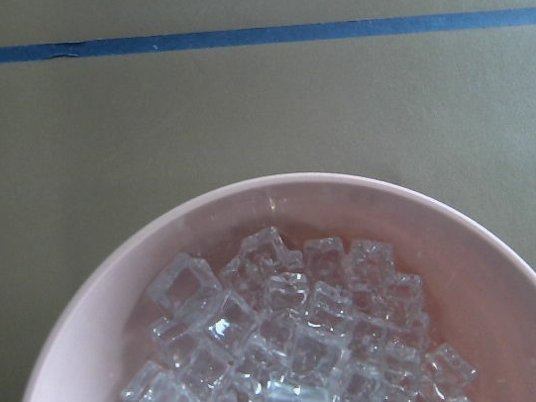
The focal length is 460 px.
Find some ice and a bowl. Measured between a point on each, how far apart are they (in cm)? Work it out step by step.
Ice: pixel (185, 287), depth ≈ 21.3 cm
Bowl: pixel (491, 308), depth ≈ 18.5 cm
Difference across the image ≈ 12.7 cm
Depth difference = 21.3 - 18.5 = 2.8 cm
Straight-line distance = √(difference across the image² + depth difference²) = √(12.7² + 2.8²) = 13.0 cm
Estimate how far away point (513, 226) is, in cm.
26.1
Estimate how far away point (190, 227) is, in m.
0.18
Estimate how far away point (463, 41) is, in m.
0.27
